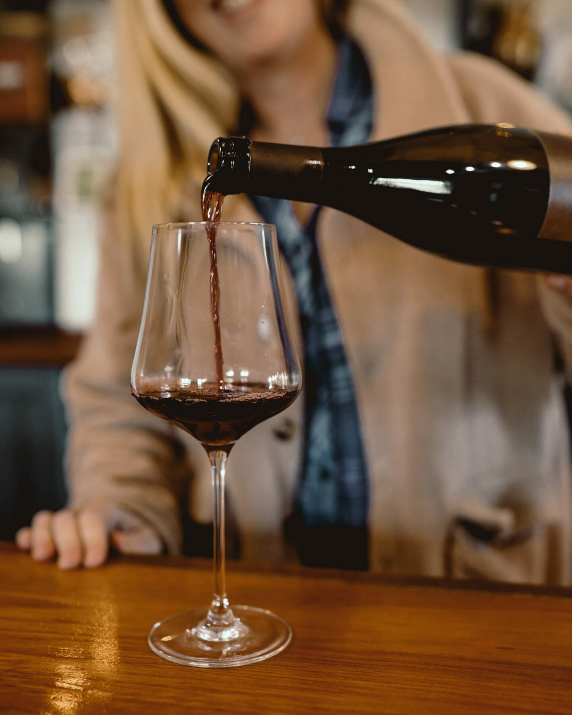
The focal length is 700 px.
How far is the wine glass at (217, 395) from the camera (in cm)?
51.9
